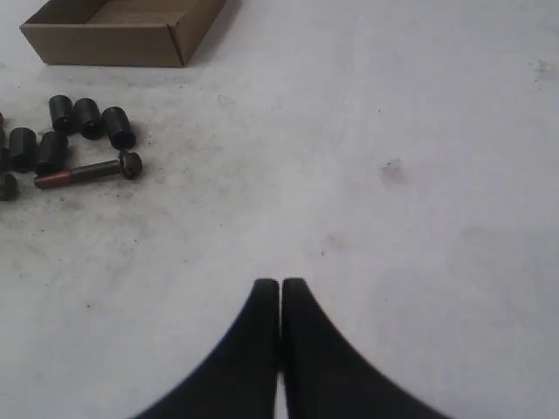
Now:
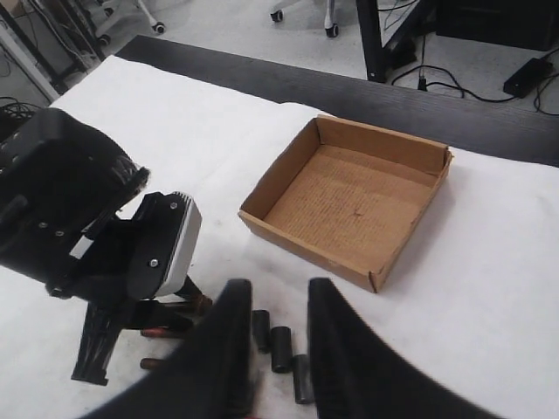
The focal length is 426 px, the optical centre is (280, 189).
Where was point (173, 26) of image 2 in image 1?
out of view
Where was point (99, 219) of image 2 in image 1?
moved
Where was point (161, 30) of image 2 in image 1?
out of view
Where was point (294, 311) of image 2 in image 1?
[101, 98]
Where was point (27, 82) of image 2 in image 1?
out of view
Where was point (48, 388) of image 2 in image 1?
out of view
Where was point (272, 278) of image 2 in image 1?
[73, 86]
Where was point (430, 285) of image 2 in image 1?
[231, 51]
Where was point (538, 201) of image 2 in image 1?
out of view
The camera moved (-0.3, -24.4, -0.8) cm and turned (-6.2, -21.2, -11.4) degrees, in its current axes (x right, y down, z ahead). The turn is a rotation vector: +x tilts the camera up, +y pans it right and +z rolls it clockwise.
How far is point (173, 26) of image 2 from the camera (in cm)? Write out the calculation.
In image 1: out of view, so can't triangulate
Depth ≈ 243.5 cm
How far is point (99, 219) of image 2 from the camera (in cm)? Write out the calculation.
In image 1: it moved, so can't triangulate
Depth ≈ 26.2 cm
